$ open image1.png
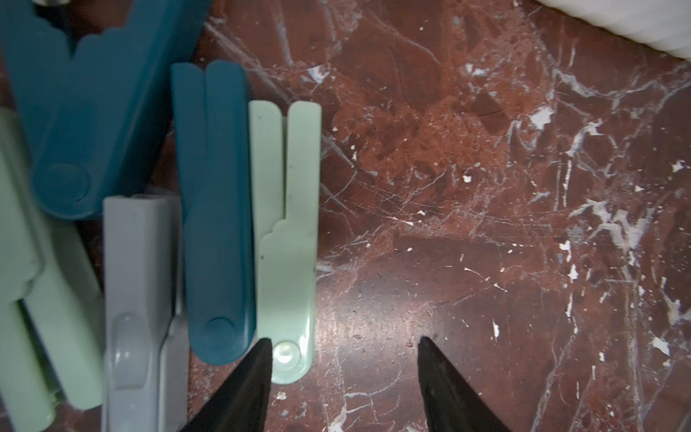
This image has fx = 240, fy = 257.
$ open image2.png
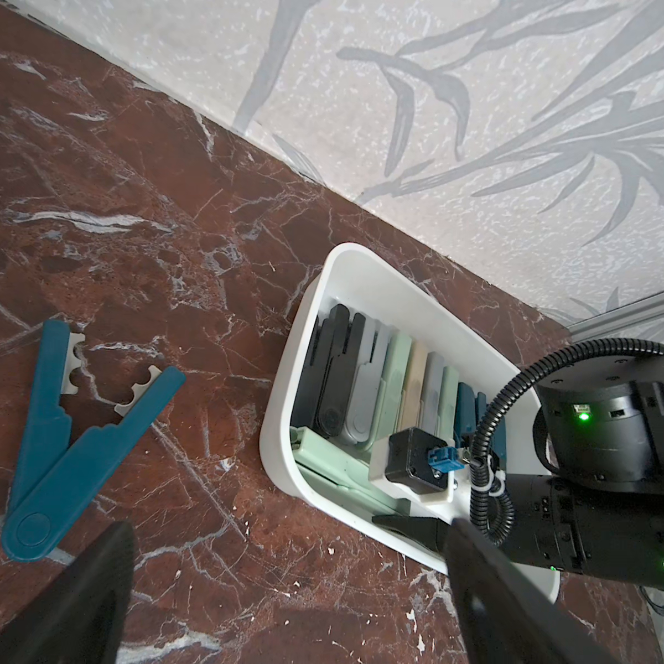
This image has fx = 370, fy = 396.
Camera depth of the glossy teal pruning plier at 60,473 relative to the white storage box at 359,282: closer.
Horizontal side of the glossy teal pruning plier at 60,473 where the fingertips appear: right
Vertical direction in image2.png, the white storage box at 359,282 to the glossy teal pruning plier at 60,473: down.
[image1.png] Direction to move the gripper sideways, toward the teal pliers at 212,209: left.
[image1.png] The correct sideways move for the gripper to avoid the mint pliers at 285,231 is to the right.
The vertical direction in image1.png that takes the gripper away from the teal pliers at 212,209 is down.
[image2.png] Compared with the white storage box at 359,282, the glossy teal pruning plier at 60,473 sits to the left in the photo.
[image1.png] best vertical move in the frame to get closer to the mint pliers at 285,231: up
